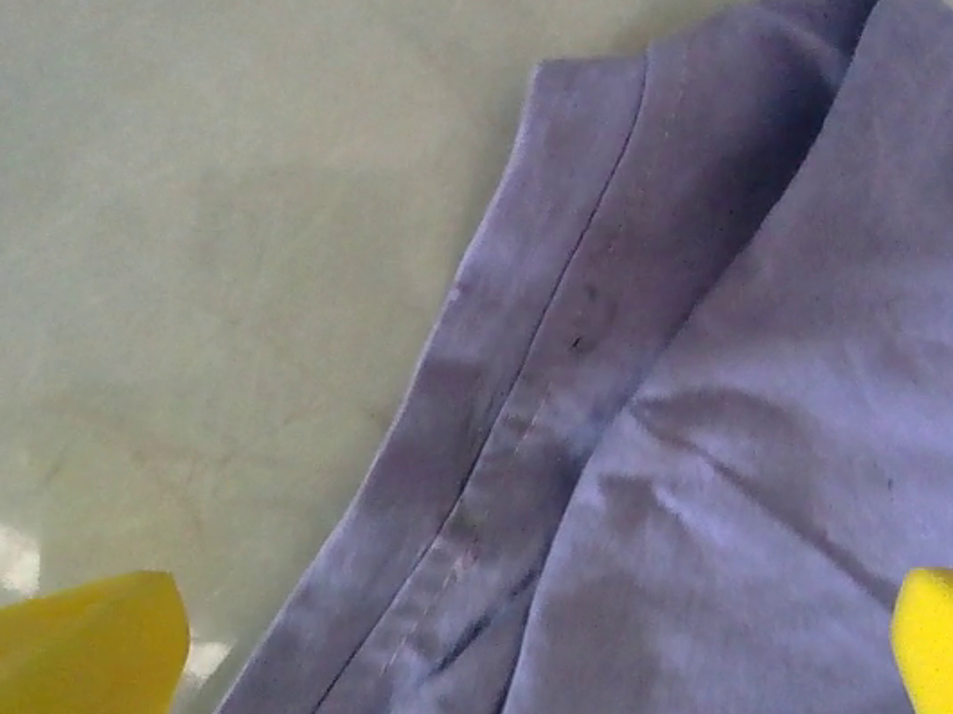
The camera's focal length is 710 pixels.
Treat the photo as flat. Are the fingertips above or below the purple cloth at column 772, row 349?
In the photo, the fingertips are below the purple cloth at column 772, row 349.
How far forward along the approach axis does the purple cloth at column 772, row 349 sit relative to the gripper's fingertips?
Around 4.6 cm forward.
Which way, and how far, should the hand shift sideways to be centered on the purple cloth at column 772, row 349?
Roughly 4.3 cm right.
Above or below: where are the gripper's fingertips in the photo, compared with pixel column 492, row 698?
In the photo, the gripper's fingertips are above pixel column 492, row 698.
